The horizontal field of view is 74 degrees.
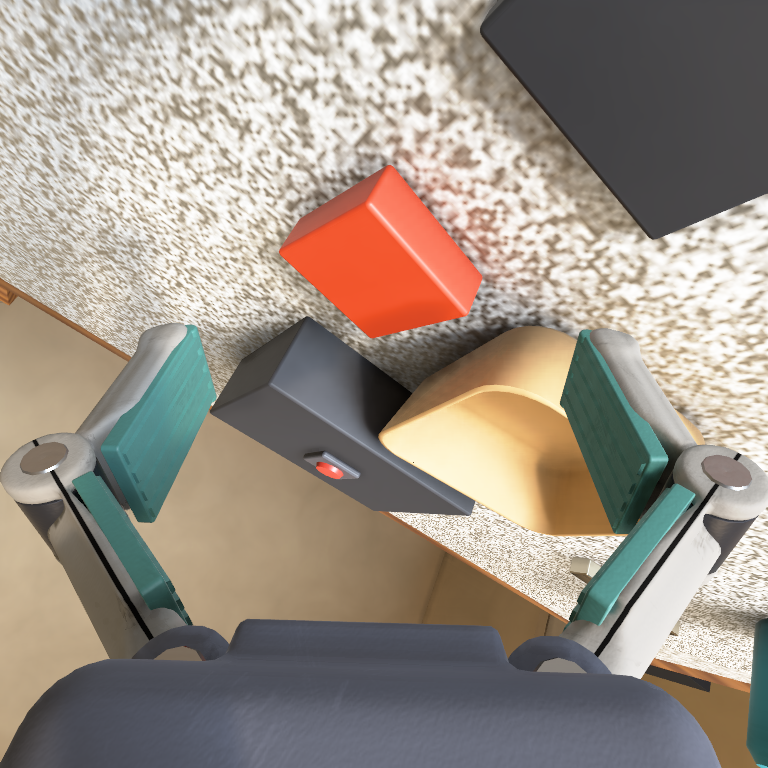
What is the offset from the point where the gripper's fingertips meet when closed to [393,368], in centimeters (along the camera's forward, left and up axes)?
(16.8, -0.5, 0.4)

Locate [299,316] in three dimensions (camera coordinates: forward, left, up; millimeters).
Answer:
(295, 49, 39)

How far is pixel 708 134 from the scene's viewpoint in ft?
0.405

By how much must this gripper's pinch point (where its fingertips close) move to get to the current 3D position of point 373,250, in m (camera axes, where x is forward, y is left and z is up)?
(0.050, 0.005, 0.043)

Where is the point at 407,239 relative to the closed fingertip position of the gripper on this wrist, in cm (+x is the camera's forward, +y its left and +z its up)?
(4.2, -0.8, 4.5)

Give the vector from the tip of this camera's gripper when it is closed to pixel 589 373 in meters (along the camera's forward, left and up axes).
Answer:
(-0.017, -0.048, -0.003)

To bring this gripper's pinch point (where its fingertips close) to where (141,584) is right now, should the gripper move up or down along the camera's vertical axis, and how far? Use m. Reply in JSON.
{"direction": "down", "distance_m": 0.035}

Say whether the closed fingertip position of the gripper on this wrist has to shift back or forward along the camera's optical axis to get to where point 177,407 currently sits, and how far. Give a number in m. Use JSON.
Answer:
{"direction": "back", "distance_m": 0.018}

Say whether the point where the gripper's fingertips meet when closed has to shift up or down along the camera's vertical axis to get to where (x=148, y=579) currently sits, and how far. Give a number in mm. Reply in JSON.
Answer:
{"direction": "down", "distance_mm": 35}

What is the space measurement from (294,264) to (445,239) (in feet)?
0.212

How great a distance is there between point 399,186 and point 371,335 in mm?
77

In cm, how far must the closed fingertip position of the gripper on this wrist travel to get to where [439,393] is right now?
10.3

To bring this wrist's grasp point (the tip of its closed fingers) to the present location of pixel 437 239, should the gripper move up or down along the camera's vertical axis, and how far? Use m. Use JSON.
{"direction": "up", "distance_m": 0.048}

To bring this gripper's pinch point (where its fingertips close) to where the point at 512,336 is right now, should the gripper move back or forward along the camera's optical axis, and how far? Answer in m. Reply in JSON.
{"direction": "forward", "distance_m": 0.077}

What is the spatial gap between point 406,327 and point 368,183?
64 mm

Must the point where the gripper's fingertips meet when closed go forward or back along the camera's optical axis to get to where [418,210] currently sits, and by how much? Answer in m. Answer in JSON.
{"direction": "forward", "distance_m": 0.047}

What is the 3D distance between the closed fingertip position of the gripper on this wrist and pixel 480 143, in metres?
0.078

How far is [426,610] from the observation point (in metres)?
3.561

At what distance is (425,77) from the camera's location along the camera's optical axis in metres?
0.147

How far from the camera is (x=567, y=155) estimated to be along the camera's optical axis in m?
0.150
